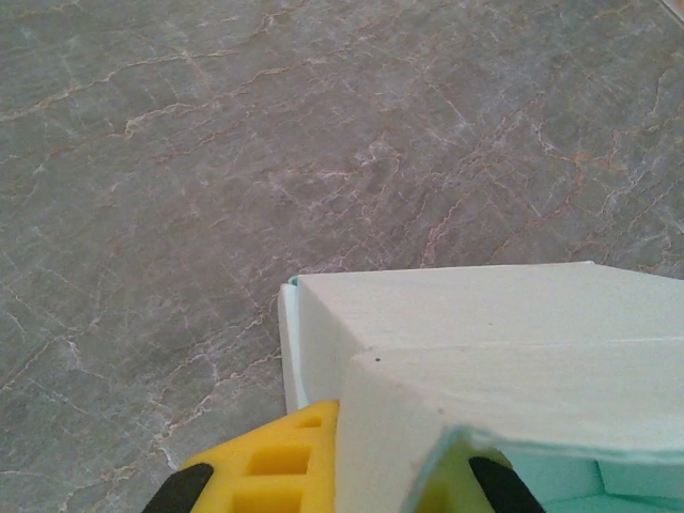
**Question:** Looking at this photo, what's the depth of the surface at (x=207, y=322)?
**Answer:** 19.8 cm

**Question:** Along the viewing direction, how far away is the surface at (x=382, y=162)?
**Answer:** 25.5 cm

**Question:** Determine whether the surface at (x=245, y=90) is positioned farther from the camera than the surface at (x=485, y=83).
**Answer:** no

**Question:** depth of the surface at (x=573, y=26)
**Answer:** 35.0 cm

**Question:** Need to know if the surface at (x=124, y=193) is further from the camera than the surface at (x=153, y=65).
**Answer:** no

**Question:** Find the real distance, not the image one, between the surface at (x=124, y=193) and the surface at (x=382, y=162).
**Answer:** 14.5 cm

